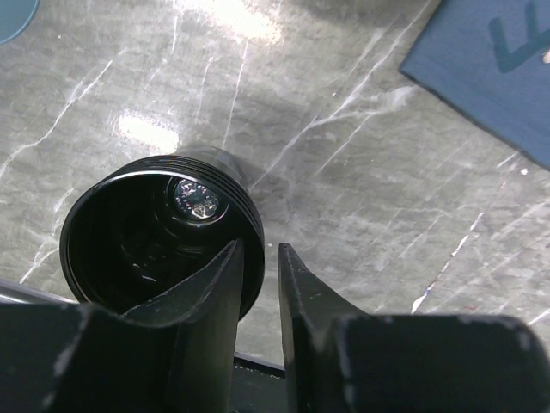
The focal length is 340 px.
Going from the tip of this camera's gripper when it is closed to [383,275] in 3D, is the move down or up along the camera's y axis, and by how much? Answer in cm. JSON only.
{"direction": "down", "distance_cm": 4.1}

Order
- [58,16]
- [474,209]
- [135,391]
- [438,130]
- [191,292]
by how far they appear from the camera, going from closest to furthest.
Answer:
[135,391] → [191,292] → [58,16] → [438,130] → [474,209]

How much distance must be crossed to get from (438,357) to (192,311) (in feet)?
0.18

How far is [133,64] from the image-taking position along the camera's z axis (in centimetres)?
22.4

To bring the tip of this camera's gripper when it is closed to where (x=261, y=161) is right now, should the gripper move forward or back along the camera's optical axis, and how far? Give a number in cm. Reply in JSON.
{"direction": "forward", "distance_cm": 10.3}

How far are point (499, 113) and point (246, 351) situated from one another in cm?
28.8

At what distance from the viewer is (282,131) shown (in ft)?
0.80

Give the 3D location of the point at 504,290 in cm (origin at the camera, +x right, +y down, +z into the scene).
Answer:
(21.0, 7.4, 30.4)

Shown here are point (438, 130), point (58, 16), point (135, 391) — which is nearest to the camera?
point (135, 391)

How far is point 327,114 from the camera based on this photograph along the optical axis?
0.790 feet

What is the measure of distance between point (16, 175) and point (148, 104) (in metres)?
0.12

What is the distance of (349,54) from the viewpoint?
22.7 centimetres

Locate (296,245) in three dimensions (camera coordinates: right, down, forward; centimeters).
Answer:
(1.8, 3.1, 27.9)

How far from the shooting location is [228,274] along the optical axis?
10.6cm

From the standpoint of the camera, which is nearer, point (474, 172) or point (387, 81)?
point (387, 81)

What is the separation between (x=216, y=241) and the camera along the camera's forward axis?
0.23 meters

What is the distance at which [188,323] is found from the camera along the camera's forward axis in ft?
0.20

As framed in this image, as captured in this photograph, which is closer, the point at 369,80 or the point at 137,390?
the point at 137,390

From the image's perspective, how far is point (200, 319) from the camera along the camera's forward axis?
66mm

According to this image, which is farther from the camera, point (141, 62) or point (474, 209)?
point (474, 209)

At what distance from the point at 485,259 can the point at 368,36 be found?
0.21 metres

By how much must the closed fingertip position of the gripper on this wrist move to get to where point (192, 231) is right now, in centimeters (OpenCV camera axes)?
(-5.0, -0.2, 8.2)

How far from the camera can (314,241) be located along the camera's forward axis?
0.28m

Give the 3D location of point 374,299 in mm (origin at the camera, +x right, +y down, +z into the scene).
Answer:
(90, 82, 302)

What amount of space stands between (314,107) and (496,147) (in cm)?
14.4

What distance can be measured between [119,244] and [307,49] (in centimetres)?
17.1

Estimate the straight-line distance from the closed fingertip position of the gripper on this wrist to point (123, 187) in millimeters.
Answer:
88
